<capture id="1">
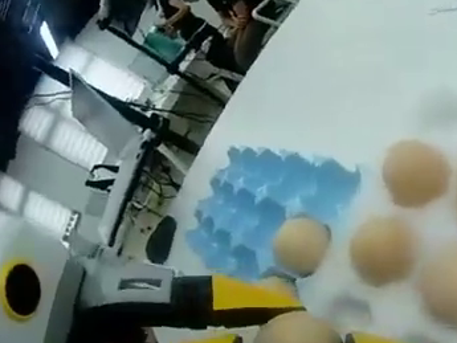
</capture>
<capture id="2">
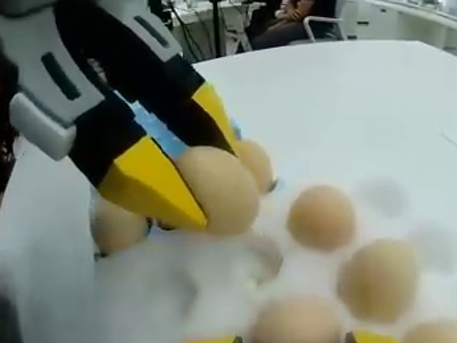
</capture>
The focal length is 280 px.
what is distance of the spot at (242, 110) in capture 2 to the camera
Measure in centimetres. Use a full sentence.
The camera depth at the spot at (242, 110) in capture 2 is 36.7 cm.

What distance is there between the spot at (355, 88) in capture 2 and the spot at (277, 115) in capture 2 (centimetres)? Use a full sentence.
The Euclidean distance from the spot at (355, 88) in capture 2 to the spot at (277, 115) in capture 2 measures 16.5 cm.

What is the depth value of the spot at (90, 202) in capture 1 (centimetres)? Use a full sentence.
Measured from the camera, the spot at (90, 202) in capture 1 is 363.2 cm away.

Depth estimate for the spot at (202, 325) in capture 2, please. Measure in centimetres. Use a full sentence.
The camera sees the spot at (202, 325) in capture 2 at a depth of 12.5 cm.

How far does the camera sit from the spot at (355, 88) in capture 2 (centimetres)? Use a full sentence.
The z-distance from the camera to the spot at (355, 88) in capture 2 is 40.3 cm.

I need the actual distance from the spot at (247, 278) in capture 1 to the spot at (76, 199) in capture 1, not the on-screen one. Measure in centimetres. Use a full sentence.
The spot at (76, 199) in capture 1 lies at a distance from the spot at (247, 278) in capture 1 of about 422.6 cm.

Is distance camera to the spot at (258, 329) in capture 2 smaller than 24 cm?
yes

